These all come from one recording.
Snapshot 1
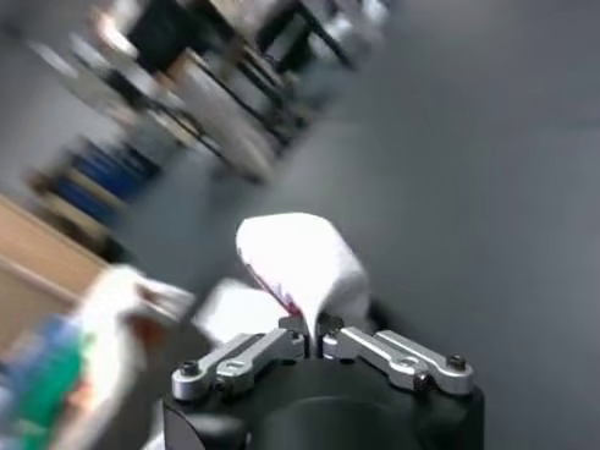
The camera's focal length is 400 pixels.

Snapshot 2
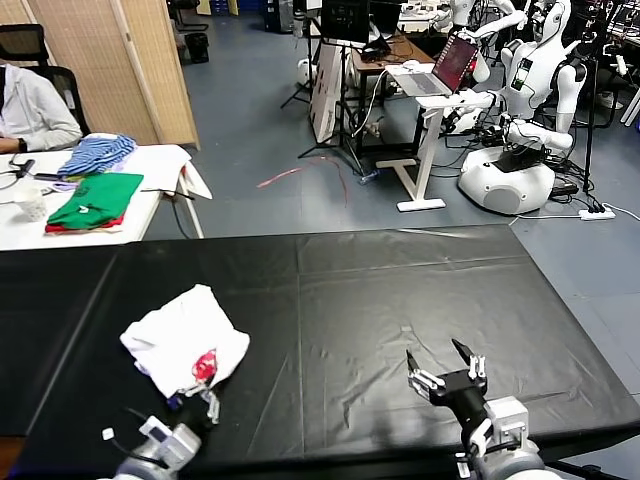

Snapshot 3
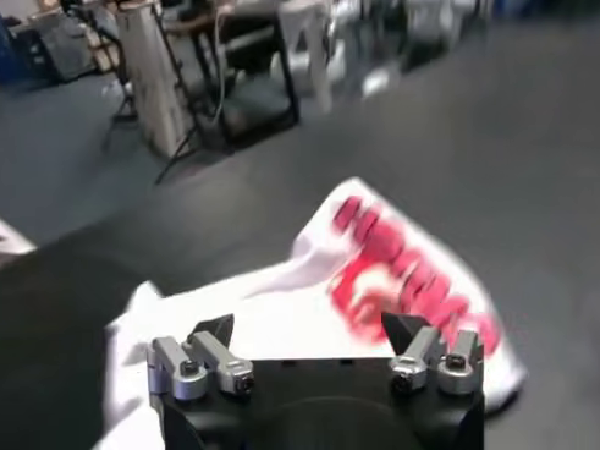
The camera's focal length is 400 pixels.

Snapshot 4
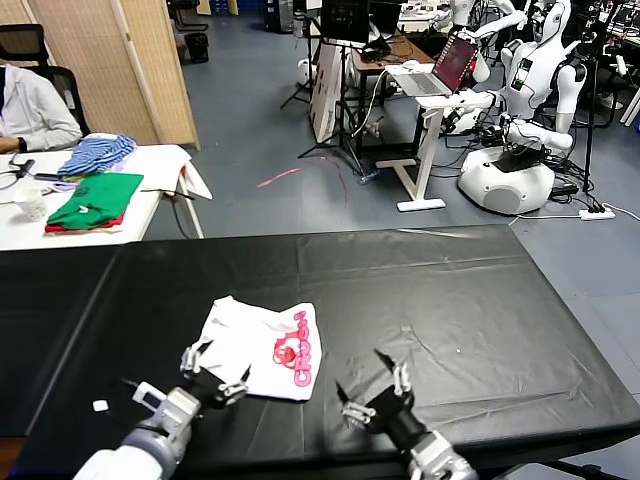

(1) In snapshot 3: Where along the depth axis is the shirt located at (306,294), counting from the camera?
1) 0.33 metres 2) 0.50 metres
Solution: 1) 0.33 metres
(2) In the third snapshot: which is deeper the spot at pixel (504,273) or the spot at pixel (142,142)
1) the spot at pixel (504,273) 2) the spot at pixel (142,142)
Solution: 2) the spot at pixel (142,142)
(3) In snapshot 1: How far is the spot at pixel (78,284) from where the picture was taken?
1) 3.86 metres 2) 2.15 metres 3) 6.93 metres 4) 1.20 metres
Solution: 2) 2.15 metres
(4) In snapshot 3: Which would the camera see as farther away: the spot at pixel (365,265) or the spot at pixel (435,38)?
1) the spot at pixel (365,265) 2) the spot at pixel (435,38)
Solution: 2) the spot at pixel (435,38)
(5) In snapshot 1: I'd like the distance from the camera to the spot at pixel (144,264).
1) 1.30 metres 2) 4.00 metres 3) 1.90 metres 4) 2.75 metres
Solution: 2) 4.00 metres
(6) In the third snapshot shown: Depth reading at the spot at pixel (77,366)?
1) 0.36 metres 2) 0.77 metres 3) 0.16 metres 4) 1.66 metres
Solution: 1) 0.36 metres
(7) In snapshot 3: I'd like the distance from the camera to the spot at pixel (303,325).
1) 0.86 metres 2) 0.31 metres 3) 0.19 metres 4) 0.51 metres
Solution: 2) 0.31 metres
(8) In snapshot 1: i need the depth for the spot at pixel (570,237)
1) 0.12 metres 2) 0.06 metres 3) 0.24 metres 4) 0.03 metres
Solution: 3) 0.24 metres
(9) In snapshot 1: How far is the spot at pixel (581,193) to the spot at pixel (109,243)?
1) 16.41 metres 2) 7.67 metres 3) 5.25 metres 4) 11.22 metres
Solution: 3) 5.25 metres
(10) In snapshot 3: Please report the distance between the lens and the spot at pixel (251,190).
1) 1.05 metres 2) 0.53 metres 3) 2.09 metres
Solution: 2) 0.53 metres
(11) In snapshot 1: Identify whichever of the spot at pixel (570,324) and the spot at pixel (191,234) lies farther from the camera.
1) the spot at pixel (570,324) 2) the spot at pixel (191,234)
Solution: 2) the spot at pixel (191,234)
